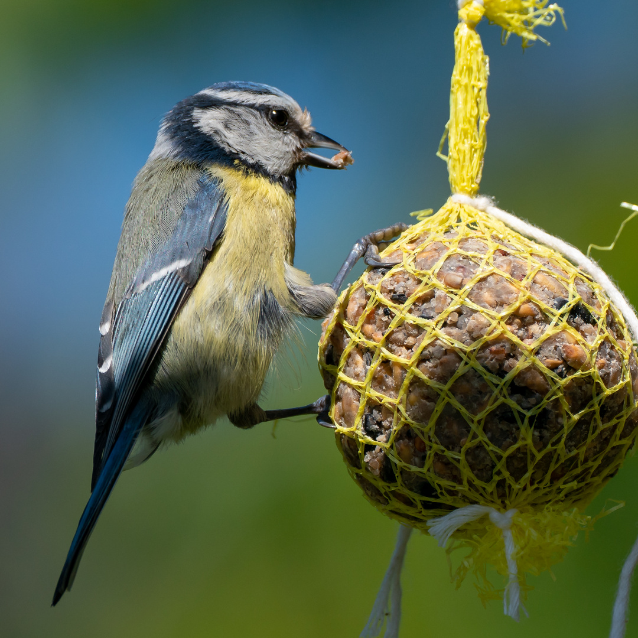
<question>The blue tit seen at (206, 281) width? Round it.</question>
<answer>Just about 4 cm.</answer>
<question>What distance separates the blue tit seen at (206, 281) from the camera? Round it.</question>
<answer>The camera is 19 cm from the blue tit seen at (206, 281).</answer>
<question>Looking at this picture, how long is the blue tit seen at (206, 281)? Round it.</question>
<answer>Looks like 11 cm.</answer>
